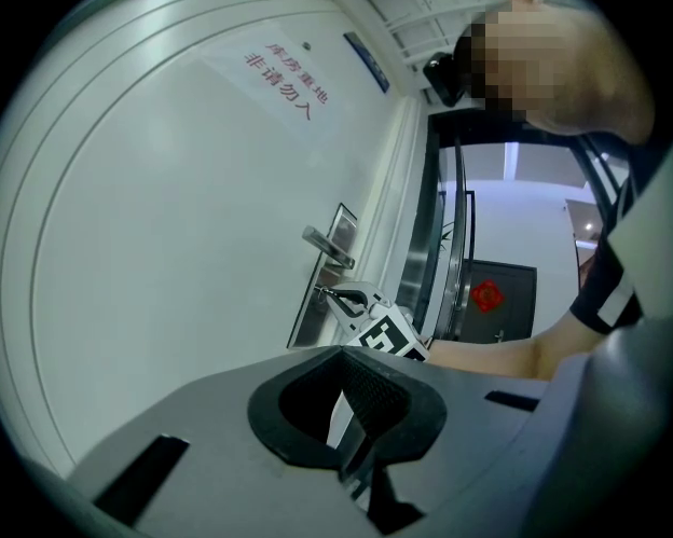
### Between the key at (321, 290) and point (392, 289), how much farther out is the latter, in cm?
21.1 cm

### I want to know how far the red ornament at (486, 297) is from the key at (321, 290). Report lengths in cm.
331.4 cm

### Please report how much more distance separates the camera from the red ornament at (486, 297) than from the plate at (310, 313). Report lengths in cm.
191.7 cm

